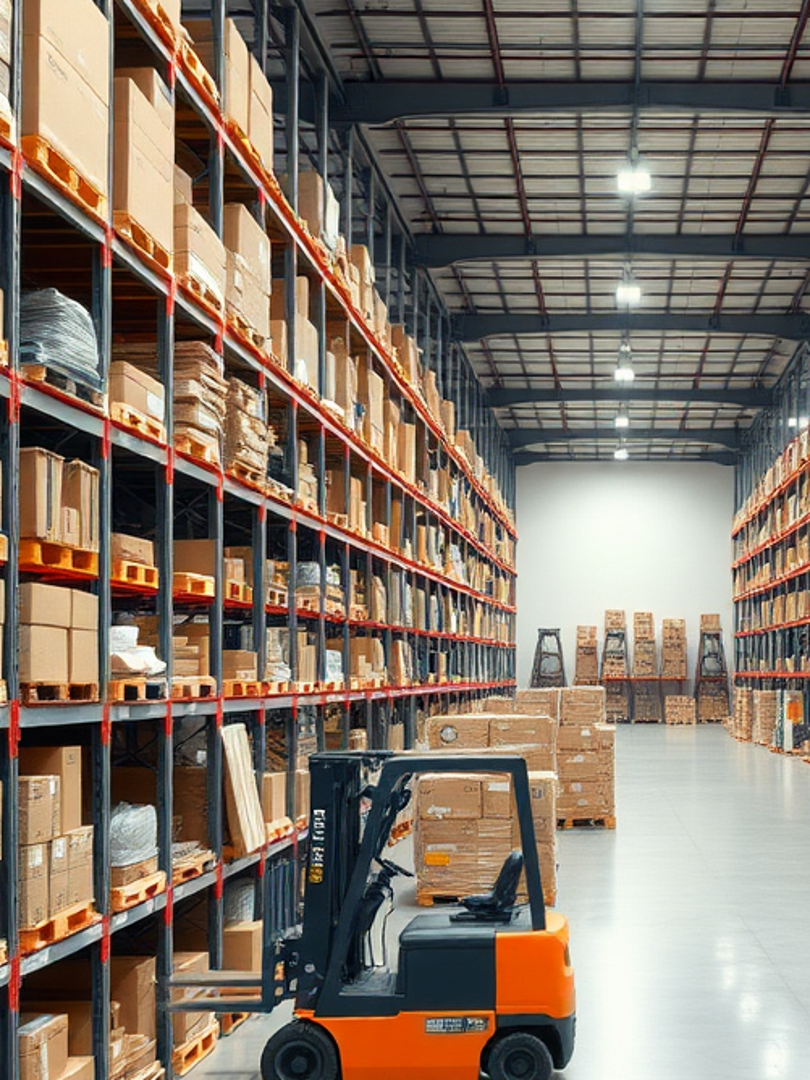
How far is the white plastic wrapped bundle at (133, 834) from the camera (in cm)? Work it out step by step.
Edges: (124, 801), (124, 866)
Real size ~ 26.1 cm
Apparent size = 866 - 801 = 65 px
Focal length ~ 1550 px
Depth = focal length * real size / apparent size = 1550 * 26.1 / 65 = 622.4 cm
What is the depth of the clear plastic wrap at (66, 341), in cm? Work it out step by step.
Edges: (53, 287), (53, 384)
Real size ~ 34.7 cm
Apparent size = 384 - 287 = 97 px
Depth = focal length * real size / apparent size = 1550 * 34.7 / 97 = 554.5 cm
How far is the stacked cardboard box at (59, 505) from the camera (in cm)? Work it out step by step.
Edges: (55, 453), (55, 543)
Real size ~ 32.1 cm
Apparent size = 543 - 453 = 90 px
Depth = focal length * real size / apparent size = 1550 * 32.1 / 90 = 552.8 cm
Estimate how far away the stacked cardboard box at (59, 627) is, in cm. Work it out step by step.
Edges: (58, 586), (58, 685)
Real size ~ 34.4 cm
Apparent size = 685 - 586 = 99 px
Depth = focal length * real size / apparent size = 1550 * 34.4 / 99 = 538.6 cm
